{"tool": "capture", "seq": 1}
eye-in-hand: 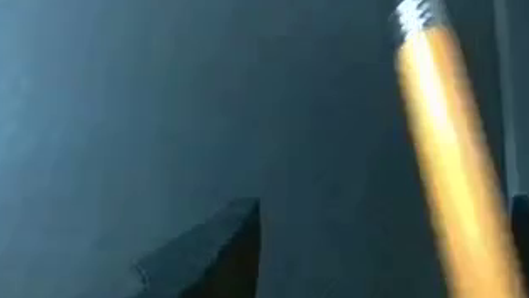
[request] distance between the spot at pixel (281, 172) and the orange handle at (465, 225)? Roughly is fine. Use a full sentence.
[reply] Taking depth into account, the spot at pixel (281, 172) and the orange handle at (465, 225) are 5 inches apart.
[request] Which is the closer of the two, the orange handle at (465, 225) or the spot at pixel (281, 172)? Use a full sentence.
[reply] Of the orange handle at (465, 225) and the spot at pixel (281, 172), nearest the camera position is the orange handle at (465, 225).
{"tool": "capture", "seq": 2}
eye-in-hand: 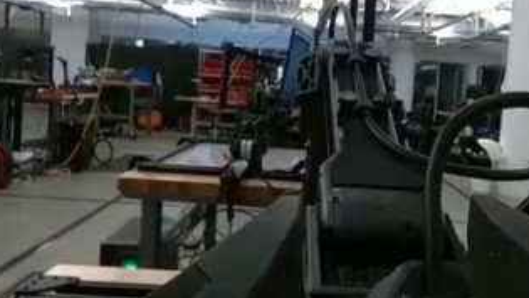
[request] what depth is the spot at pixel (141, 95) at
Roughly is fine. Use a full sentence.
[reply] The estimated depth of the spot at pixel (141, 95) from the camera is 240 inches.
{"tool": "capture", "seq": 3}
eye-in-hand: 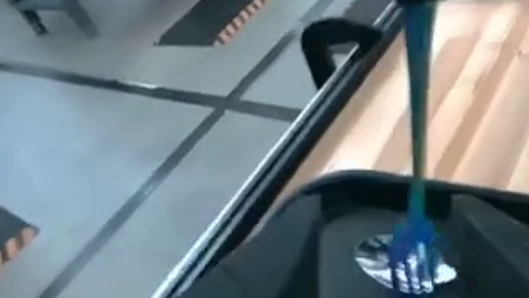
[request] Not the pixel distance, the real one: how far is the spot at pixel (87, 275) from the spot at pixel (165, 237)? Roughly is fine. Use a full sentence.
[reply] From the spot at pixel (87, 275) to the spot at pixel (165, 237) it is 11 inches.
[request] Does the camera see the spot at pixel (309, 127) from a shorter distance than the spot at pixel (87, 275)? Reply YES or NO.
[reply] YES
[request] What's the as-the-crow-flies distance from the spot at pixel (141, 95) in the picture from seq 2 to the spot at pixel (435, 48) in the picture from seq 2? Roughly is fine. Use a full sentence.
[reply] The 3D distance between the spot at pixel (141, 95) in the picture from seq 2 and the spot at pixel (435, 48) in the picture from seq 2 comes to 125 inches.
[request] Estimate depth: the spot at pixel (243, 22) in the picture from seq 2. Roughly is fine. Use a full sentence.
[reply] The spot at pixel (243, 22) in the picture from seq 2 has a depth from the camera of 228 inches.
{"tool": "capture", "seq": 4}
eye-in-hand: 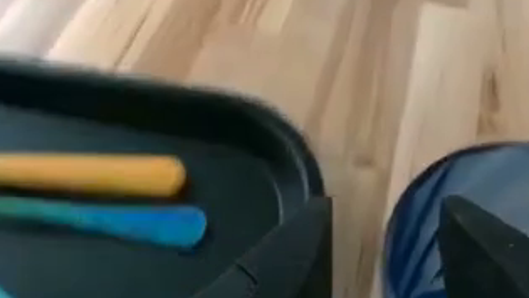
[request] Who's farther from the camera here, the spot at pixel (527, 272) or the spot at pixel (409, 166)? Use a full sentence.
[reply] Looking at the spot at pixel (527, 272) and the spot at pixel (409, 166), the one further back is the spot at pixel (409, 166).
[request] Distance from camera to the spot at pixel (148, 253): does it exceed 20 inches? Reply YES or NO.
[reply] NO
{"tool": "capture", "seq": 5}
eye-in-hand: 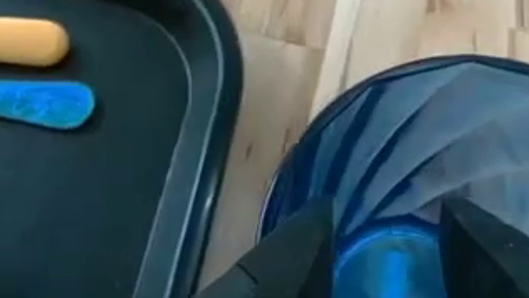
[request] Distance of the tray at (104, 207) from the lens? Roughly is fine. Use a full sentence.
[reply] The distance between the camera and the tray at (104, 207) comes out to 9 inches.
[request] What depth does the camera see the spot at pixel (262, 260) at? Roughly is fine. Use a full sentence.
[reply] The scene depth at the spot at pixel (262, 260) is 3 inches.
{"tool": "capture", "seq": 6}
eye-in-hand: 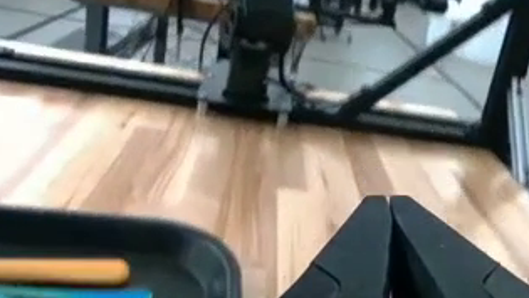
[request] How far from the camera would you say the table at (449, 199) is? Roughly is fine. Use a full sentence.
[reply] In this image, the depth of the table at (449, 199) is roughly 24 inches.
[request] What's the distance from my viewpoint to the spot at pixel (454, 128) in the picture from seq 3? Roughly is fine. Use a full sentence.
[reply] The picture puts the spot at pixel (454, 128) in the picture from seq 3 at a depth of 18 inches.
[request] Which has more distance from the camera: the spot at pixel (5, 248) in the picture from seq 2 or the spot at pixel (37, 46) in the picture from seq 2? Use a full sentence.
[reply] When the spot at pixel (37, 46) in the picture from seq 2 and the spot at pixel (5, 248) in the picture from seq 2 are compared by camera distance, the farther is the spot at pixel (37, 46) in the picture from seq 2.
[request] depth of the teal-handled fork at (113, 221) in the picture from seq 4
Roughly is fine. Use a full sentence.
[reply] The picture puts the teal-handled fork at (113, 221) in the picture from seq 4 at a depth of 11 inches.
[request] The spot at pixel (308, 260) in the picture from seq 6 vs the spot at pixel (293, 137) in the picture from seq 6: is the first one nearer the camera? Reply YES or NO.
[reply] YES
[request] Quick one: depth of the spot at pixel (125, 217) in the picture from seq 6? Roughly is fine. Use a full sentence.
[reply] The distance between the camera and the spot at pixel (125, 217) in the picture from seq 6 comes out to 17 inches.
